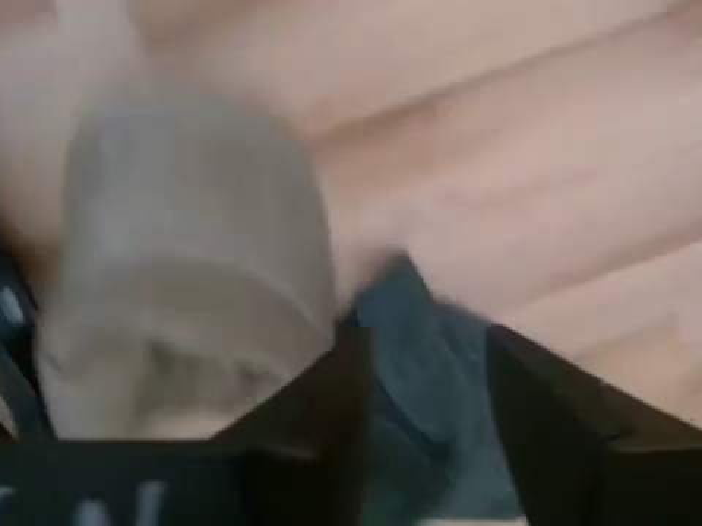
What distance separates point (660, 152) from point (271, 92)? (Unit: centimeters) 22.5 centimeters
how far away is point (421, 415) from the camera in this shot
(Unit: centimeters) 29.9 centimeters
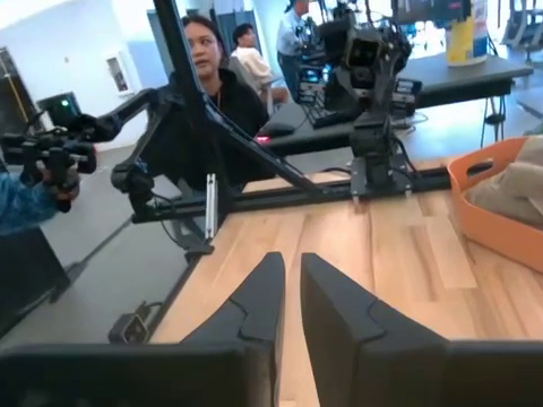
What distance separates point (89, 218) from point (442, 20)? (Unit: centimeters) 338.1 centimeters
how far away is point (54, 289) from the camera in this shot
(Unit: centimeters) 238.4 centimeters
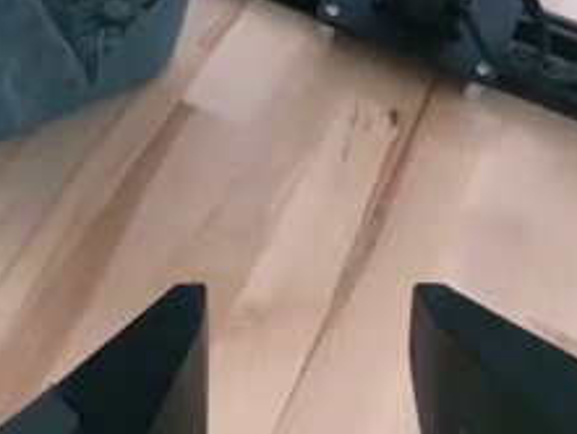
What distance separates point (296, 126) from point (189, 377)? (Unit: centimeters) 45.1 centimeters
how far away is point (189, 377) from the camera in this shot
(Unit: centimeters) 8.6 centimeters
